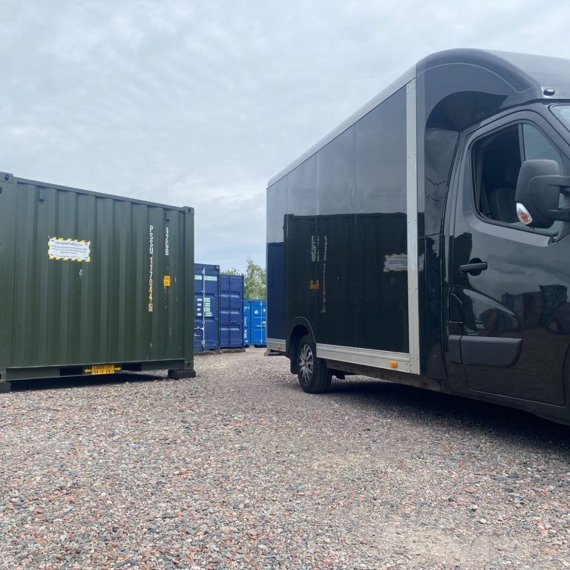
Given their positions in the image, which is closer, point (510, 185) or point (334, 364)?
point (510, 185)

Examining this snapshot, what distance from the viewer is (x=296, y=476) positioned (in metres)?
3.97

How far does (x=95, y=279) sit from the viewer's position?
30.5 feet

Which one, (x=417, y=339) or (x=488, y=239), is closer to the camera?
(x=488, y=239)

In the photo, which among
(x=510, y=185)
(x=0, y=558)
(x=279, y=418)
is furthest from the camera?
(x=279, y=418)

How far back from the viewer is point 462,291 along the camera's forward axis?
4.84 metres

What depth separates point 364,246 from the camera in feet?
21.2

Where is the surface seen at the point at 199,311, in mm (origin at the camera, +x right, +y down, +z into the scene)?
(-2495, 767, 16656)

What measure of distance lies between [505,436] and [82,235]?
699 centimetres

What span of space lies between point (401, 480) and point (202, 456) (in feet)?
5.06

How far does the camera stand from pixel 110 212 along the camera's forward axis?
31.2 feet

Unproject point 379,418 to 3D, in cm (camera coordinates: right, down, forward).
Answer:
(100, 141, 604)

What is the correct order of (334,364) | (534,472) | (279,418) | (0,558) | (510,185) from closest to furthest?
1. (0,558)
2. (534,472)
3. (510,185)
4. (279,418)
5. (334,364)

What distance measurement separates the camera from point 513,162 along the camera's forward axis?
15.3 ft

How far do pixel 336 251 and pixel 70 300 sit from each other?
4.50 m

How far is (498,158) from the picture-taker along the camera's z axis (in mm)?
4777

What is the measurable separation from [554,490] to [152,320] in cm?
753

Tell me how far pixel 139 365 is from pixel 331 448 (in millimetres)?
5796

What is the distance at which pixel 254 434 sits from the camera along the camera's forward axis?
5168mm

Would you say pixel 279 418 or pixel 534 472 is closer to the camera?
pixel 534 472

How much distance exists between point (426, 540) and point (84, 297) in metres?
7.45

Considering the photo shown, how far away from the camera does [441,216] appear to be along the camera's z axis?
16.8ft

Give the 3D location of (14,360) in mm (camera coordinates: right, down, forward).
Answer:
(-3956, 1102, 8367)
